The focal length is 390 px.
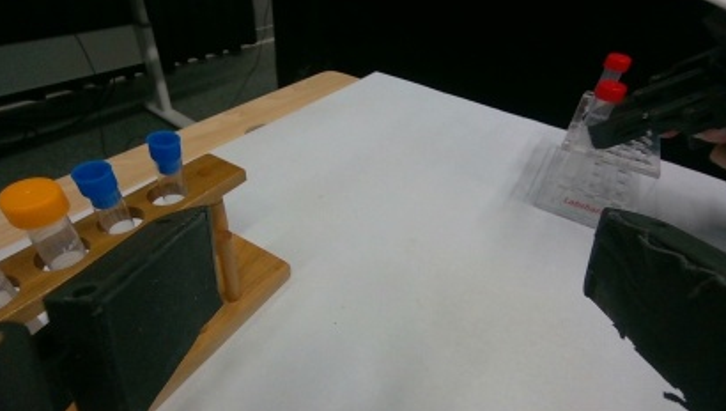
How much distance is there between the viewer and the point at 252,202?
35.9 centimetres

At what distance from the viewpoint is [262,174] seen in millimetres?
396

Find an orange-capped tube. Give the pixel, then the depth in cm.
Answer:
(38, 217), 15.4 cm

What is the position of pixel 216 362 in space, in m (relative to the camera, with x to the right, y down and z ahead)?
(-0.090, 0.097, 0.237)

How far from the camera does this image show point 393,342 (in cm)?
25.7

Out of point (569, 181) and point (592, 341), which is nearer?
point (592, 341)

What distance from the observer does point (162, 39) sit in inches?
80.30

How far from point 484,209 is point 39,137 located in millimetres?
1854

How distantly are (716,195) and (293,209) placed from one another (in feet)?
1.549

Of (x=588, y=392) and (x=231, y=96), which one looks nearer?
(x=588, y=392)

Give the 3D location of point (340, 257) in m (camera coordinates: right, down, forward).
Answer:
(-0.018, 0.043, 0.315)

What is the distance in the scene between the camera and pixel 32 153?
1.460 m

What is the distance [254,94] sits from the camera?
199.5cm

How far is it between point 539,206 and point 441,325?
19.0 cm

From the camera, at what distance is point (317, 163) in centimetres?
42.0

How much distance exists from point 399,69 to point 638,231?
127.5cm

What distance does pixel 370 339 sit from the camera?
0.846 ft

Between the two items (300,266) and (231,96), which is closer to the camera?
(300,266)
